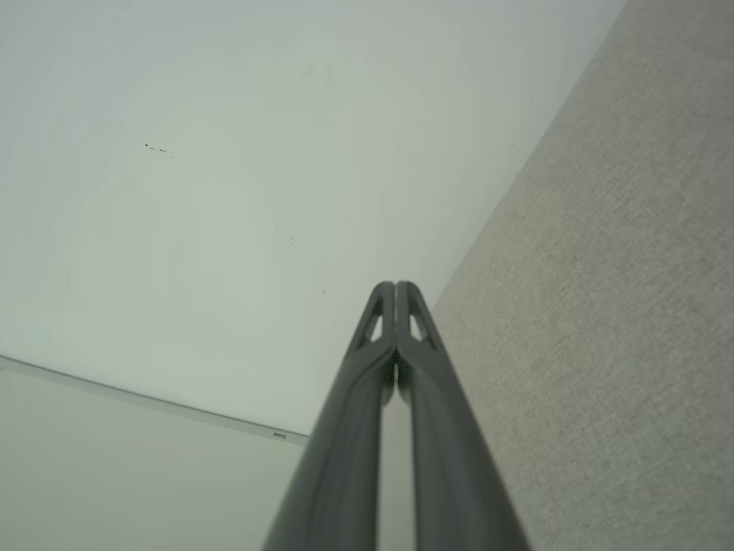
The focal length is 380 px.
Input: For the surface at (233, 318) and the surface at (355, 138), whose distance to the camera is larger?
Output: surface at (233, 318)
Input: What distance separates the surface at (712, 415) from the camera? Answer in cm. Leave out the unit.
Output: 13.8
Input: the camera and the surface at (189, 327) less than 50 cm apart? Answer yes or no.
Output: no
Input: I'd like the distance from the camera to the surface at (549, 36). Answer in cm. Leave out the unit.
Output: 46.5
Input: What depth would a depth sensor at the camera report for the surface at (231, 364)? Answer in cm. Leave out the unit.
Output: 89.9
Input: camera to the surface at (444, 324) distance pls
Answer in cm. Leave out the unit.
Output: 45.9
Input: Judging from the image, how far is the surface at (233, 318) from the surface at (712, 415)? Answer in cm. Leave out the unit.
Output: 82.3
